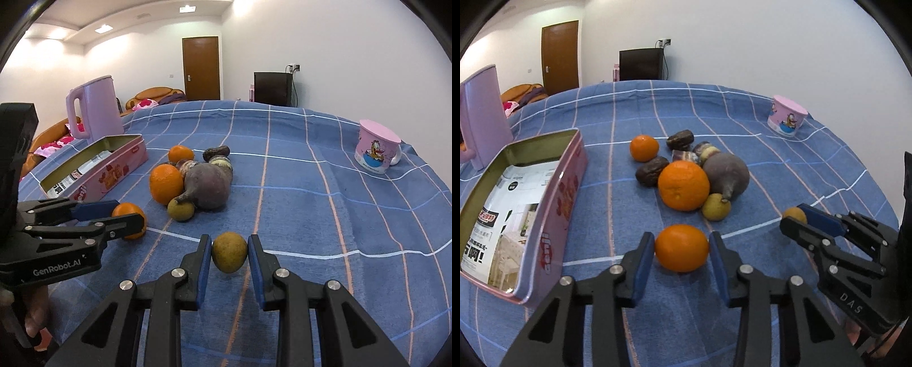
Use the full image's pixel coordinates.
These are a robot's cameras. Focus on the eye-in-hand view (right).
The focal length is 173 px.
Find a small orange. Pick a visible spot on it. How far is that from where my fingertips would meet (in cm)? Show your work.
Where the fingertips would meet: at (681, 237), depth ≈ 13.1 cm
Small orange: at (682, 251), depth ≈ 10.7 cm
Ahead = object depth − fingertip depth = 10.7 − 13.1 = -2.4 cm
Right of the fingertips ≈ 0.1 cm
Down from the fingertips ≈ 0.3 cm
Total distance = √(ahead² + right² + down²) = √((-2.4)² + 0.1² + 0.3²) = 2.4 cm
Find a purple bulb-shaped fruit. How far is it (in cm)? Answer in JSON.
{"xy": [727, 175], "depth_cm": 15.4}
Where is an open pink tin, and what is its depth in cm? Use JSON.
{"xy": [568, 183], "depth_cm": 14.5}
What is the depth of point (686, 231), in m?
0.113
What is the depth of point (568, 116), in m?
0.293
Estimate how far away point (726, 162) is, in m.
0.156
